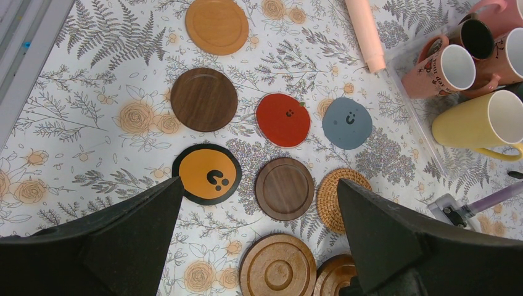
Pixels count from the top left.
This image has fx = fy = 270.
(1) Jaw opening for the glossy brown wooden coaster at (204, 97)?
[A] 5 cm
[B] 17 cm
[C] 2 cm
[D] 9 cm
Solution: [D] 9 cm
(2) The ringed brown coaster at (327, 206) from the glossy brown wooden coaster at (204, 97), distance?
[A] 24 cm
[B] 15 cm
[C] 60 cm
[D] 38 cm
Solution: [A] 24 cm
